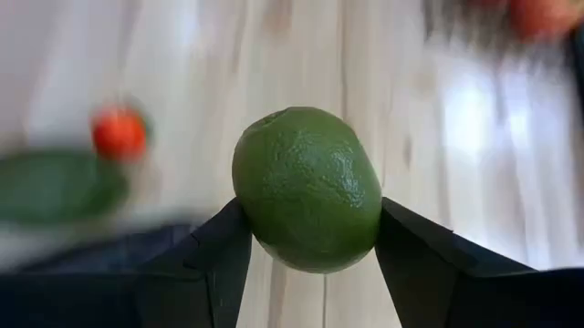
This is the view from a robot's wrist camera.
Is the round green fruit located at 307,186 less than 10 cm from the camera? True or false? true
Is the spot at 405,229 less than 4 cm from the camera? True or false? false
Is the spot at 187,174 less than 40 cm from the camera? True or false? true
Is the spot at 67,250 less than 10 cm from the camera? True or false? false
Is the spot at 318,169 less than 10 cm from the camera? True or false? true
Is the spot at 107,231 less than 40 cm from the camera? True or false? true
